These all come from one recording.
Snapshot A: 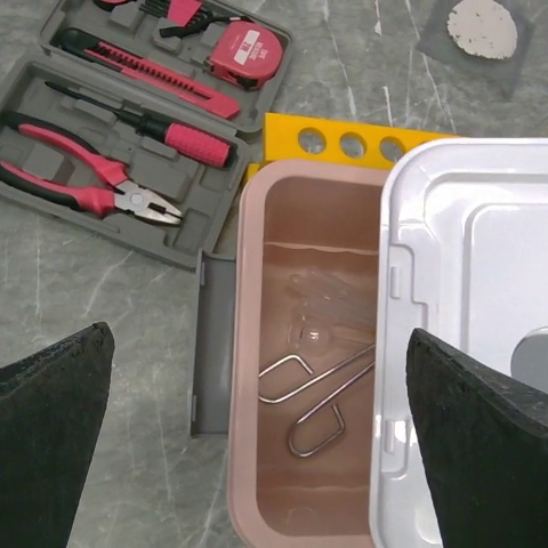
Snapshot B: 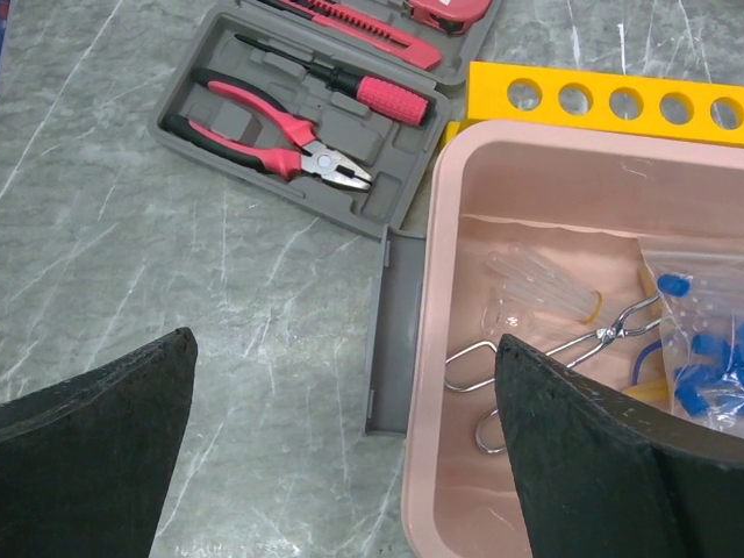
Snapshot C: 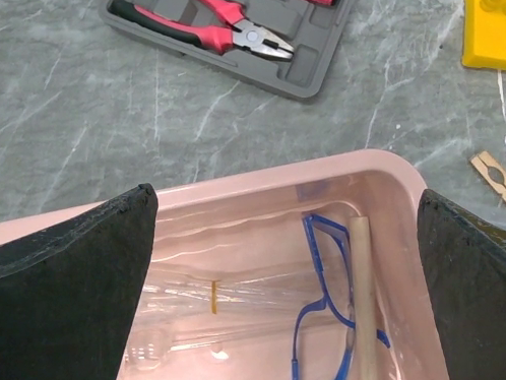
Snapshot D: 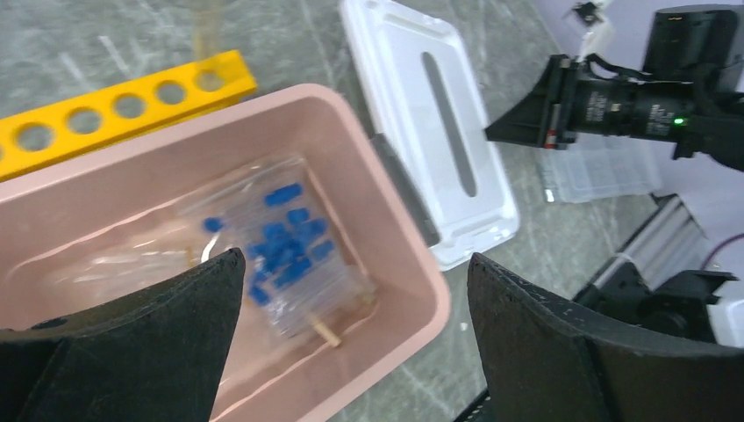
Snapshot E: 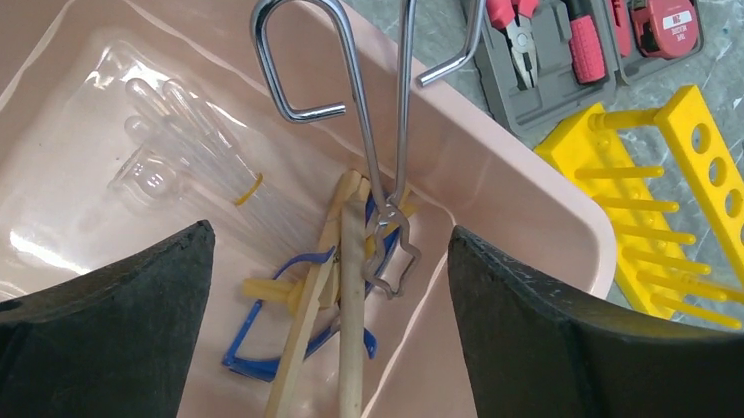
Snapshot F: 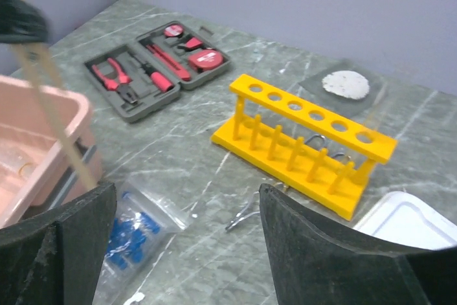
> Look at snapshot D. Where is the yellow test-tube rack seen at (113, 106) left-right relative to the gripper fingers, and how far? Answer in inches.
Left 7.6 inches.
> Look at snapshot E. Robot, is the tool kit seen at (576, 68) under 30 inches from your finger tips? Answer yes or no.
Yes.
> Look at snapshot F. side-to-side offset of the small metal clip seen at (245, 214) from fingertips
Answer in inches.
Right 2.9 inches.
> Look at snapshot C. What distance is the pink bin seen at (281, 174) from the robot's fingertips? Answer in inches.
3.1 inches.
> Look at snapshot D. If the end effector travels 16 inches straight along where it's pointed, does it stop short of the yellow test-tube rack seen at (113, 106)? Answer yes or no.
No.
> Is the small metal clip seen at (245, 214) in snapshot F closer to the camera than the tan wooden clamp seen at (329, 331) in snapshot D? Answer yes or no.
No.
